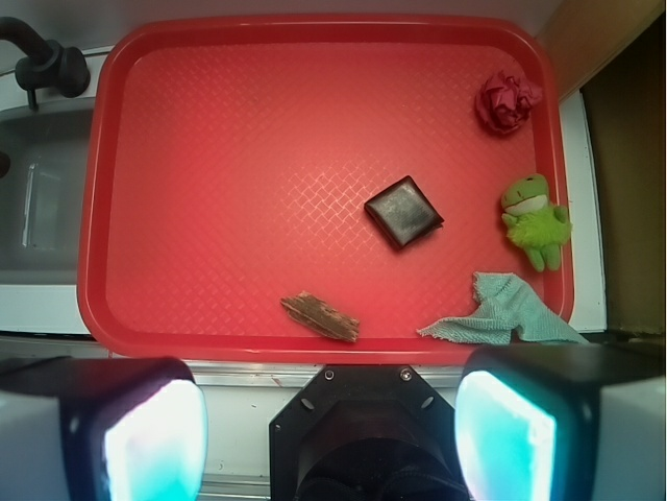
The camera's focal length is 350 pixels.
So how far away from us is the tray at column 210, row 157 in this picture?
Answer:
About 31.4cm from the camera.
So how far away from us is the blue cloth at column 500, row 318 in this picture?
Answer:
About 27.6cm from the camera.
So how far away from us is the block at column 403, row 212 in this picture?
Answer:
About 27.7cm from the camera.
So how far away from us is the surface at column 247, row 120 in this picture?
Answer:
About 31.6cm from the camera.
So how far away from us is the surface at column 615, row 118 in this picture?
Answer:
About 27.5cm from the camera.
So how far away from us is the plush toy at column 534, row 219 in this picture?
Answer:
About 27.1cm from the camera.
